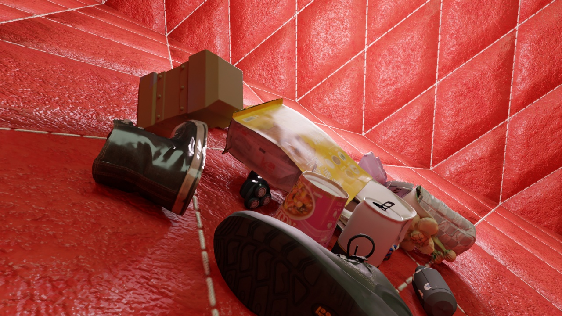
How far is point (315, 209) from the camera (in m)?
0.497
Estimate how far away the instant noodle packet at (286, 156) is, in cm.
67.6
